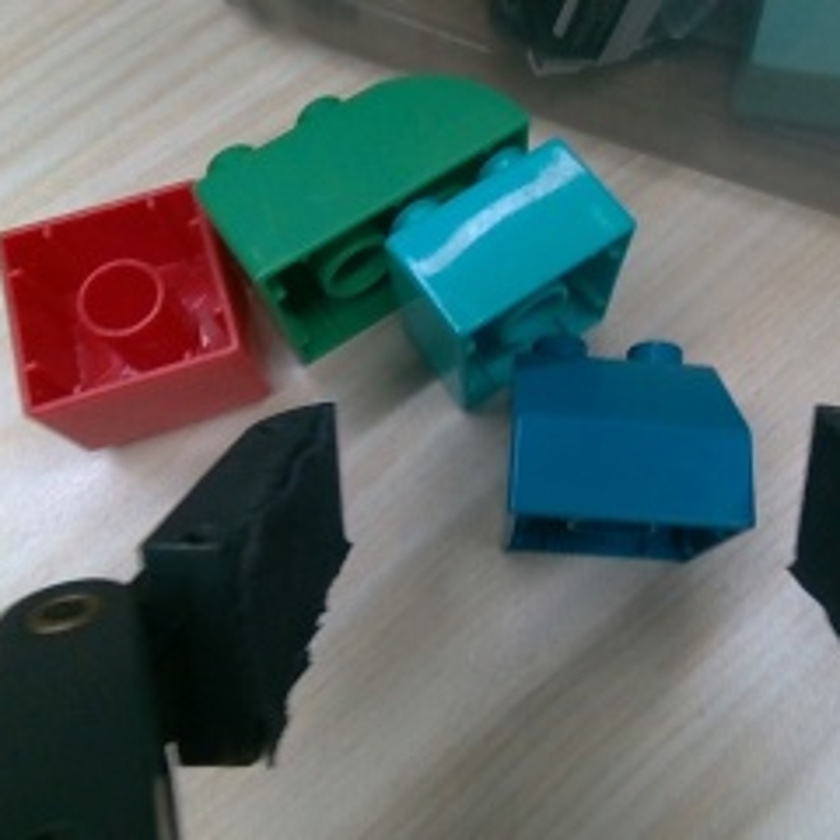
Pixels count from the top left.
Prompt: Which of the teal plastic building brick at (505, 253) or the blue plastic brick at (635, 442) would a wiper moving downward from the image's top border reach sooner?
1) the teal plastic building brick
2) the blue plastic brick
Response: 1) the teal plastic building brick

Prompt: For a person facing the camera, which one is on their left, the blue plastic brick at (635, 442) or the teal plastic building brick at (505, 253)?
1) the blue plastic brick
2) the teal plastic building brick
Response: 1) the blue plastic brick

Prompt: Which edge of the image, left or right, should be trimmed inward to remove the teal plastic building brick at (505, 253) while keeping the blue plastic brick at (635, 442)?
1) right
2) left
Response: 2) left

